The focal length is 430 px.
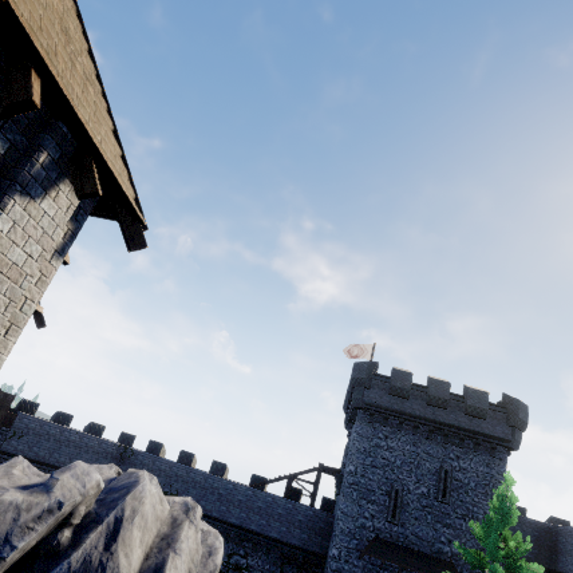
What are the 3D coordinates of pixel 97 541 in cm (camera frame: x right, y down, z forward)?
(-278, 372, 626)

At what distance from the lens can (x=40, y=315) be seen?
32.9 feet

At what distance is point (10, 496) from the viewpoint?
5.69 meters

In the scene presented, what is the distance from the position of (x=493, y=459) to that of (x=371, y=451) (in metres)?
7.84

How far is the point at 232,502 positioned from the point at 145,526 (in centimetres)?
2694

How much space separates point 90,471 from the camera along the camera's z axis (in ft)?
22.0

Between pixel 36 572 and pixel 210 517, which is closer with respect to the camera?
pixel 36 572

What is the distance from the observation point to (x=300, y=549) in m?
29.7

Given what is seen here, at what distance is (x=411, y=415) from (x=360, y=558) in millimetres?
9290

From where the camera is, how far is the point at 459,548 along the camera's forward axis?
1980cm

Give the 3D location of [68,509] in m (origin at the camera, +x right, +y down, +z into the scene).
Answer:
(-3.13, 3.19, 6.13)

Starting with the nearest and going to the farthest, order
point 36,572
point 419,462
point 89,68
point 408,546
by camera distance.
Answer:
point 36,572 < point 89,68 < point 408,546 < point 419,462

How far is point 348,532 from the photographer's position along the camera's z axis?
89.4ft

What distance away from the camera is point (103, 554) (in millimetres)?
6189

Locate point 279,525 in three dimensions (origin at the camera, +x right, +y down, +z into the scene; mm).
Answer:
(-558, 16709, 30356)

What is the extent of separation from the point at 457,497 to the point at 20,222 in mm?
30251

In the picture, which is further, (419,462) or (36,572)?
(419,462)

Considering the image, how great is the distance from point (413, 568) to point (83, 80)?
29575mm

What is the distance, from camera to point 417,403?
30.0m

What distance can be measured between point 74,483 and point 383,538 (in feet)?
85.0

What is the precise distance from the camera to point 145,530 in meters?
6.93

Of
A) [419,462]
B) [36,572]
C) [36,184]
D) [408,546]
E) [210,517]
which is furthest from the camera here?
[210,517]

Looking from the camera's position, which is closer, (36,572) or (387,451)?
(36,572)
